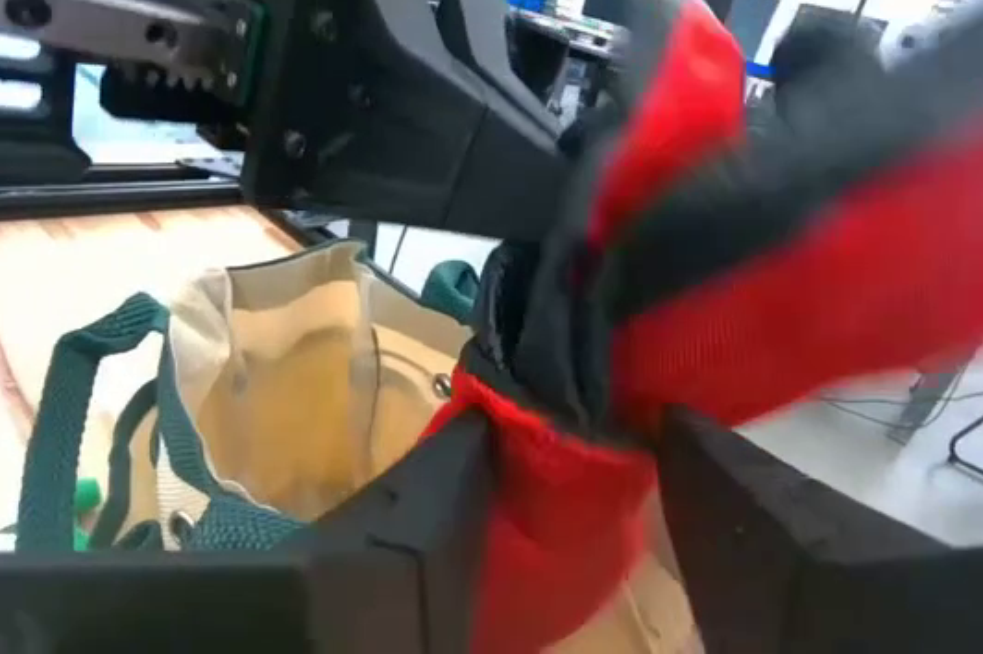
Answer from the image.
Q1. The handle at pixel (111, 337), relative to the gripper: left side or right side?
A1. Left.

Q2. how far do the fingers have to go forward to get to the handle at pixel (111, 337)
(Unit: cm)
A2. 7.2 cm.

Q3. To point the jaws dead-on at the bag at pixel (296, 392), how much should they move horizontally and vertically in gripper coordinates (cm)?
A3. Left 10.5 cm, down 6.0 cm.

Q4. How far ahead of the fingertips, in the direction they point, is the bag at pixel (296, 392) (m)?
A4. 0.131 m.

